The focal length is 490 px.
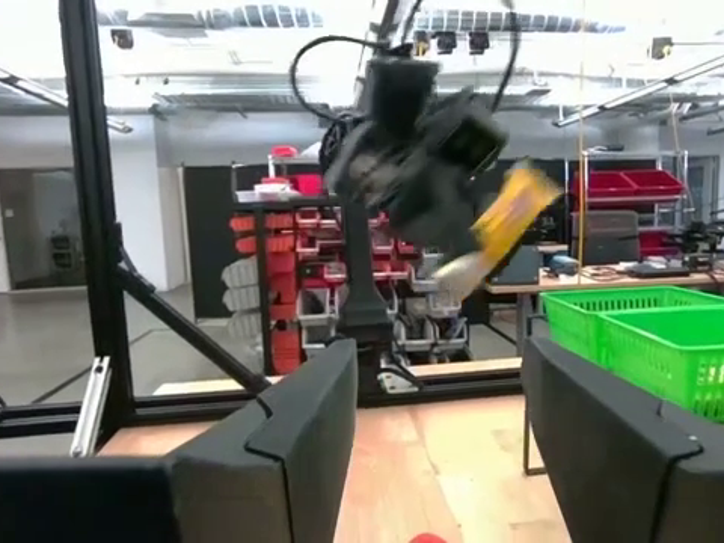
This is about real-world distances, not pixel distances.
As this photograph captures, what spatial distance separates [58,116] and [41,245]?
1310mm

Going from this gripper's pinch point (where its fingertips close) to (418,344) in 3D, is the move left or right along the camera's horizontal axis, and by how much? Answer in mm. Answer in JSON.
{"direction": "right", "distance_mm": 269}

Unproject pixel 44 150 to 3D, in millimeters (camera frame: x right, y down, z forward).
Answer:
(-3197, -1225, 5097)

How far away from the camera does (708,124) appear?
474.6 centimetres

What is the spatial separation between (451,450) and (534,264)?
1820mm

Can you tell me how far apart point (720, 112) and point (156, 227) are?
590.4 centimetres

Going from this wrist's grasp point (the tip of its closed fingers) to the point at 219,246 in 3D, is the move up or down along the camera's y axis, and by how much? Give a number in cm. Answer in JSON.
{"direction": "up", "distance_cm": 21.5}

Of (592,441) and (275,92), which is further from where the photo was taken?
(275,92)

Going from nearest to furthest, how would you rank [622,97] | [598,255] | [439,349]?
[439,349] → [598,255] → [622,97]

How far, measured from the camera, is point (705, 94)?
15.126 ft

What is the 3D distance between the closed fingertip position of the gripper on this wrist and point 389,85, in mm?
340

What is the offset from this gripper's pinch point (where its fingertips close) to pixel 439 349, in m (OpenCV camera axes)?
(0.376, 0.372, 2.318)

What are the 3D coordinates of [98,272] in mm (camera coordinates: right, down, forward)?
(-364, 1, 696)

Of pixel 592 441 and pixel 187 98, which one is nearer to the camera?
pixel 592 441

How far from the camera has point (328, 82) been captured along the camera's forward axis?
4636 mm

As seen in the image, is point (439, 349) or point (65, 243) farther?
point (65, 243)

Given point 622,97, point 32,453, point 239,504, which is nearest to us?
point 239,504

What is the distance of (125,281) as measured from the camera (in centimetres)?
71.0

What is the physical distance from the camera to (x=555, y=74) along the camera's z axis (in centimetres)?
448.6

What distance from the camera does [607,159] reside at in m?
4.821

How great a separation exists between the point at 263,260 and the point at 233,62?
8.683 ft

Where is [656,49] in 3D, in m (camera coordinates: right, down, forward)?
(2.498, -1.885, 3.933)

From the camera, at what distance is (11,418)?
29.04 inches

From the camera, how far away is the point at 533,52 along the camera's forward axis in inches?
161.84

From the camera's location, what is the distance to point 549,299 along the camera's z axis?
0.486 m

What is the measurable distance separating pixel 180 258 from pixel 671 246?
4.425 metres
